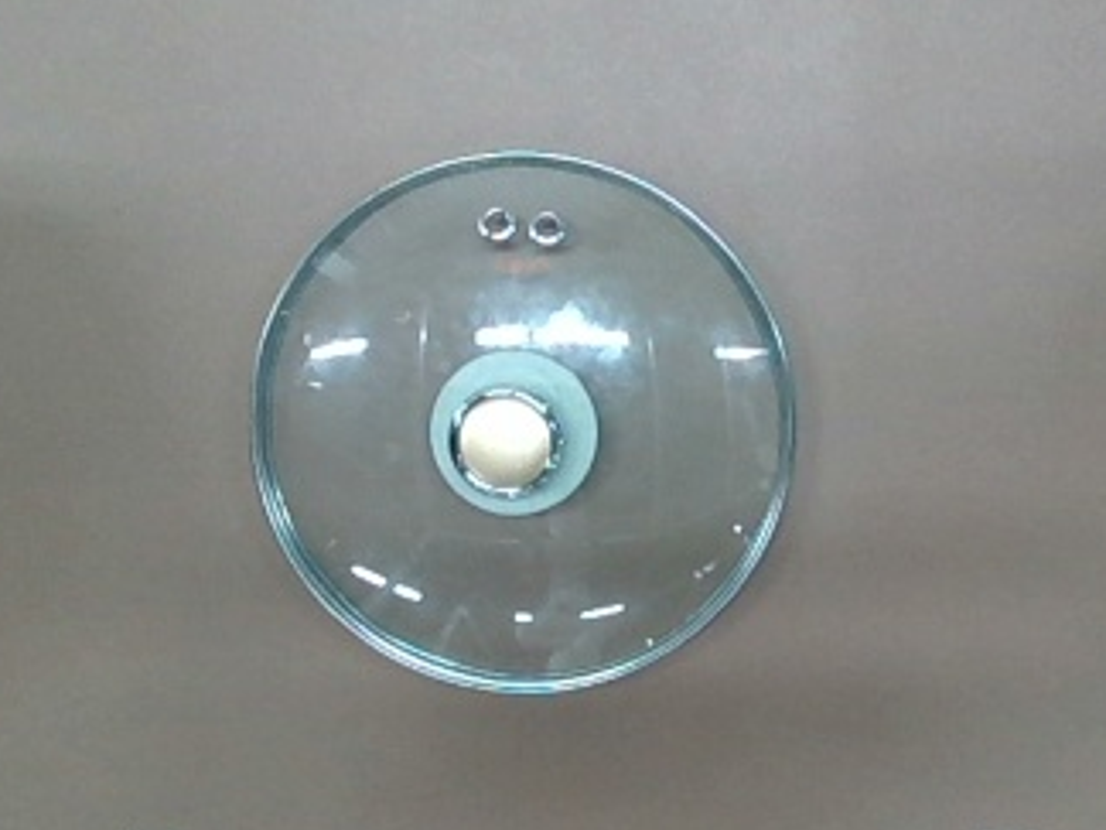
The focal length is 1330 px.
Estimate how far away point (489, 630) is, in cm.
59.0
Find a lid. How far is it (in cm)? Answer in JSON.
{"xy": [523, 418], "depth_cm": 52.9}
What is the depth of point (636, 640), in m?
0.59
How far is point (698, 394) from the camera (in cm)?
58.0
